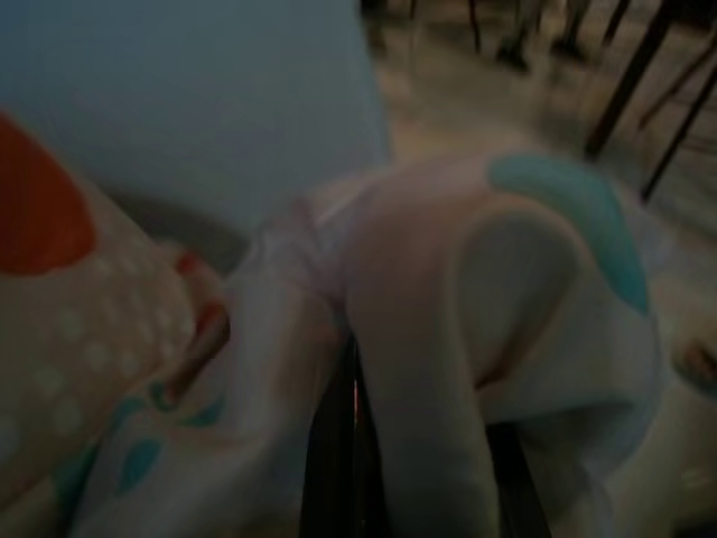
Query: How far does the camera sit from point (275, 507)? Use cm. Just the number.
Result: 9.0
Query: Looking at this photo, what's the depth of point (687, 355)? Use cm. Just the number.
Result: 88.5
Query: Report the depth value at point (690, 378). Use cm. Just the number.
Result: 86.2
Query: Estimate depth: point (305, 263). Use cm. Just the number.
Result: 11.2
